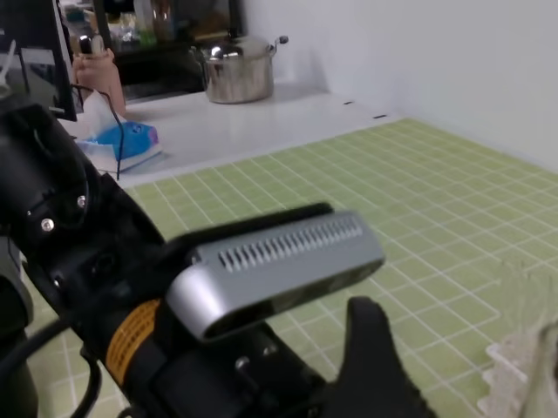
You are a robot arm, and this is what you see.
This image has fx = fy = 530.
### Say the depth of the point at <295, 325>. (Unit: centimetres)
55.2 cm

### distance from camera to the point at <345, 51> (centimetres)?
132.1 cm

### Camera distance of the point at <349, 69> (centimetres)?
132.9 cm

### Between the point at <454, 124> and the point at <229, 64>, which is at greater depth?
the point at <229, 64>

### What's the depth to the point at <221, 155> (centimetres)?
107.7 cm

### How far is the point at <229, 64> from the point at <221, 155> (centimetres)?
42.1 cm

